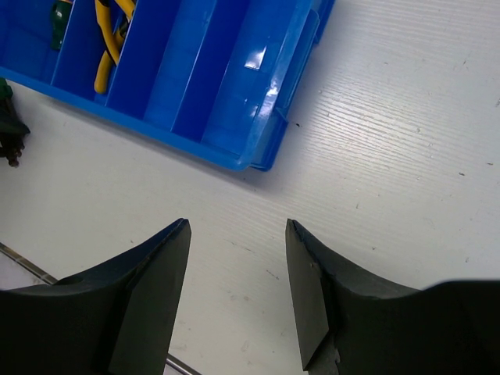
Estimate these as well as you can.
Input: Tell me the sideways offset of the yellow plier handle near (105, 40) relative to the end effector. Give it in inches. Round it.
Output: 6 in left
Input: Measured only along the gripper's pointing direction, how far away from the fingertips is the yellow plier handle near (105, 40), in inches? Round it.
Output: 11 in
